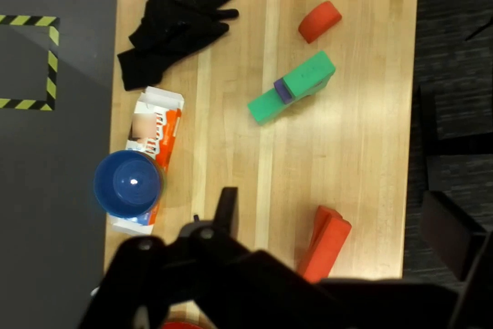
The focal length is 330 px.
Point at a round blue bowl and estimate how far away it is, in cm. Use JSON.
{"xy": [128, 175], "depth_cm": 64.3}
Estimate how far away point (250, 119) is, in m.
0.671
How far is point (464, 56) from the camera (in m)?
1.635
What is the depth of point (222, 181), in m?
0.677
